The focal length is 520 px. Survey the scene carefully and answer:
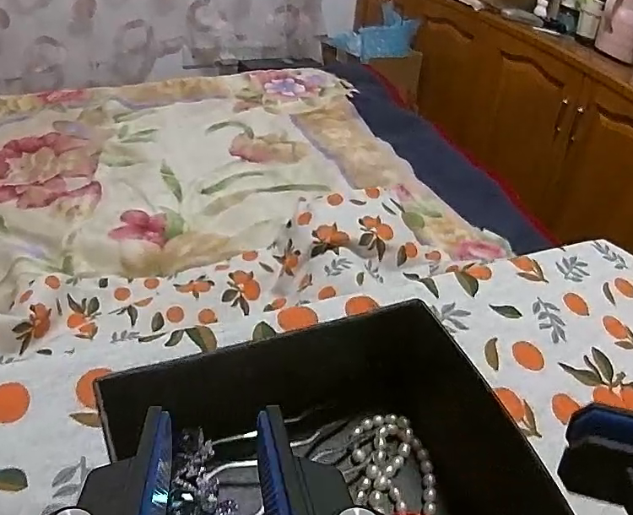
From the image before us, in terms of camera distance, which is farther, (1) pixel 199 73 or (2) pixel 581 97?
(1) pixel 199 73

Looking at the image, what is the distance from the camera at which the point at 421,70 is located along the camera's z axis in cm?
182.2

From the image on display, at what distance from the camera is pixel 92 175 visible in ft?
2.798

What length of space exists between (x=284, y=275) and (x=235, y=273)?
0.061 m

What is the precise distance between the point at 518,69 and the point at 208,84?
93.4cm

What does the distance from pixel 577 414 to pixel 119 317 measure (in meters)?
0.534

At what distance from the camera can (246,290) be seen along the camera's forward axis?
634 mm

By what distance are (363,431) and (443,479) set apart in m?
0.040

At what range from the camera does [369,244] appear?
0.645 meters

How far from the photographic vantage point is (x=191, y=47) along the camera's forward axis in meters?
1.870

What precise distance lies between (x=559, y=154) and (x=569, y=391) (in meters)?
1.321

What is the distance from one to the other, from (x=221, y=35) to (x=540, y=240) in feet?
4.920

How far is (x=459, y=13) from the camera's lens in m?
1.601

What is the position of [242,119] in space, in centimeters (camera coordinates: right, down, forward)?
(-15.5, -30.4, 110.6)

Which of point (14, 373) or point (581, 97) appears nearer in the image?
point (14, 373)

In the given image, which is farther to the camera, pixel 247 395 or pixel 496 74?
pixel 496 74

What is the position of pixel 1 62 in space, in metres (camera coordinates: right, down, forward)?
(-1.092, -0.736, 1.524)

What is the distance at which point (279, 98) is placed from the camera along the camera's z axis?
3.964 ft

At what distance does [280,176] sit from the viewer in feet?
3.052

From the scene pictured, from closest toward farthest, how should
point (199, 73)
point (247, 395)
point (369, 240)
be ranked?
point (247, 395) < point (369, 240) < point (199, 73)

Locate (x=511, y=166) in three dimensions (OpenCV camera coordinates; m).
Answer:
(0.627, -0.290, 1.560)

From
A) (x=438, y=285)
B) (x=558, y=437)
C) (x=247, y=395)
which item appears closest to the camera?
(x=247, y=395)

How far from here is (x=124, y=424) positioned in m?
0.159
